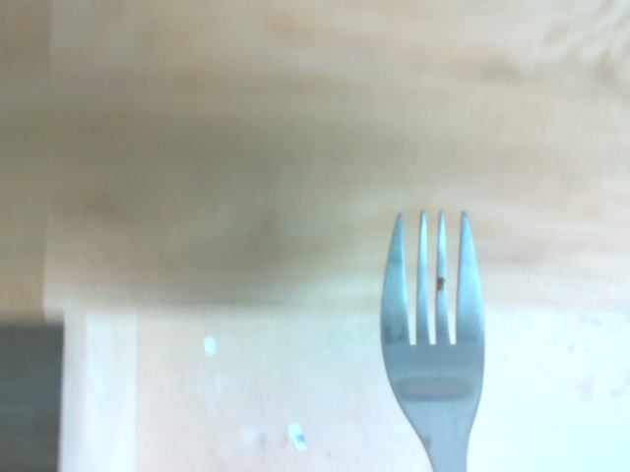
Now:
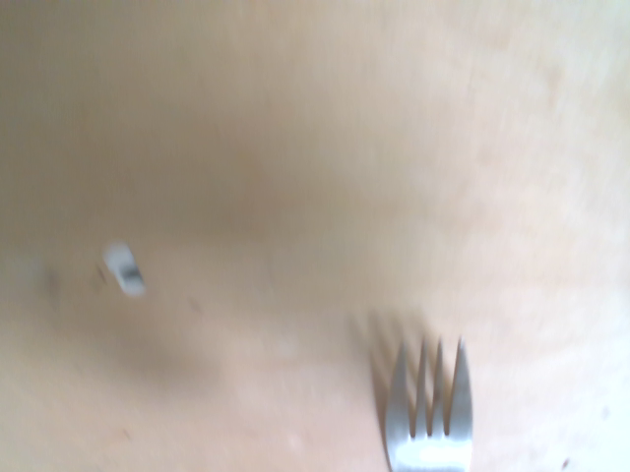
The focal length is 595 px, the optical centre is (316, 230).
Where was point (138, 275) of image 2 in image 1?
[303, 439]
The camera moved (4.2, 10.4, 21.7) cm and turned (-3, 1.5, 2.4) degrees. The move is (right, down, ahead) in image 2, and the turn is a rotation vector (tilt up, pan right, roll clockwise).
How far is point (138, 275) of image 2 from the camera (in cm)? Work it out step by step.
Same point in image 1: (303, 439)
Lens distortion: small
With the camera's turn undone = (303, 439) rotated by (3, -1.5, -2.4) degrees = (296, 405)
Disparity in x = 296 - 138 = 158 px
Pixels from centre = 296 - 316 = -20 px
Depth = (focal length × move right - pixels from centre × move ahead) / disparity = (595 × 4.2 - (-20) × 21.7) / 158 = (2499 - (-434)) / 158 = 2933 / 158 = 18.6 cm
